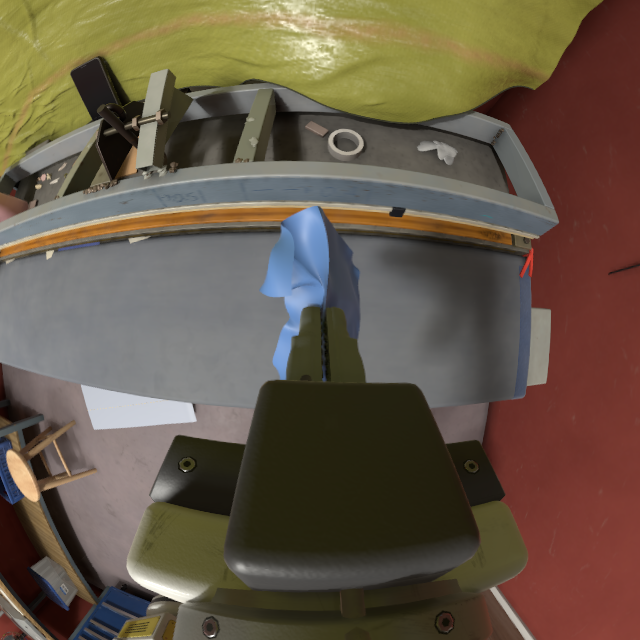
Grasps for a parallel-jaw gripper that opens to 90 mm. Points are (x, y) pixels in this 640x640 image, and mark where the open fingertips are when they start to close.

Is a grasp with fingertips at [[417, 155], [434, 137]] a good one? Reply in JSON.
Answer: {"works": false, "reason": "slips"}

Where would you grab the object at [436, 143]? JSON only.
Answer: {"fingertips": [[439, 165], [440, 140]]}

